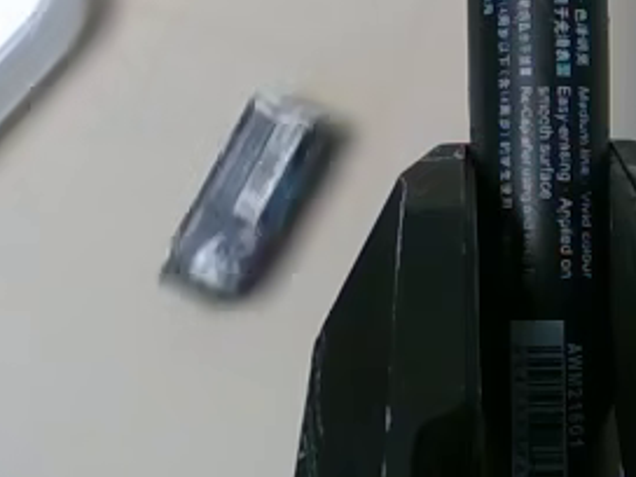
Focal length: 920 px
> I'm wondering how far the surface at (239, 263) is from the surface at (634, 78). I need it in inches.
4 inches.
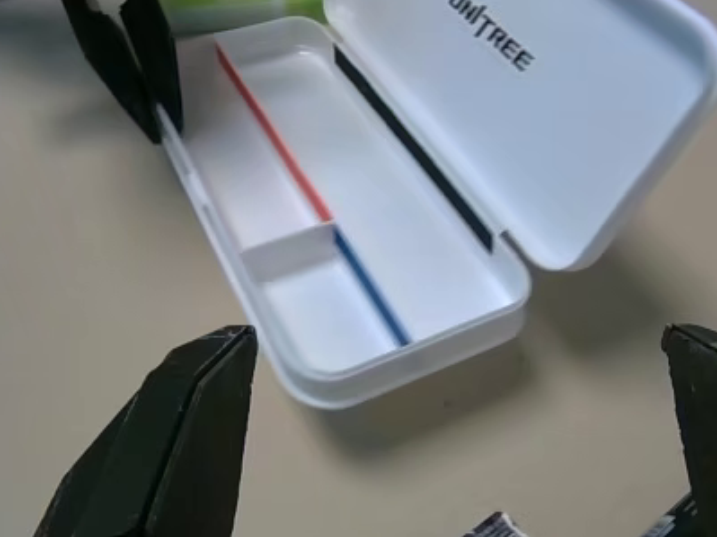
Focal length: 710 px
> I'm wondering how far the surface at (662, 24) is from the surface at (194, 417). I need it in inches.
8 inches.
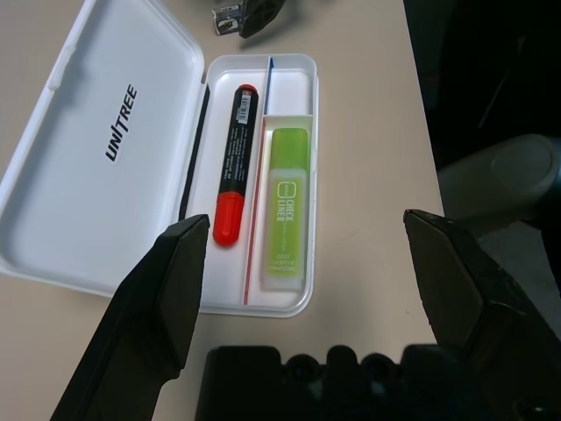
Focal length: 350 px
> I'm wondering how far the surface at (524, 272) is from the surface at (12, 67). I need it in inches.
43 inches.
